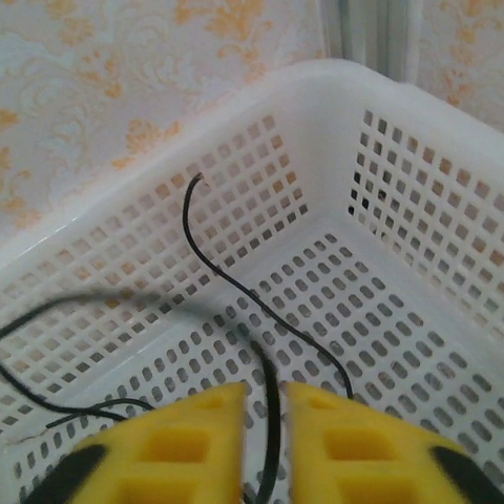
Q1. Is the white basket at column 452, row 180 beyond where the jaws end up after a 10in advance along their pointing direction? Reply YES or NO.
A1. NO

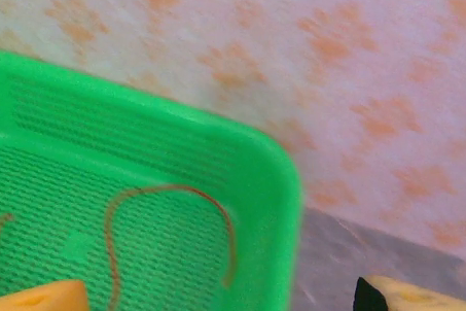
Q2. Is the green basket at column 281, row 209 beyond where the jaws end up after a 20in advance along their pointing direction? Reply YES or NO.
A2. NO

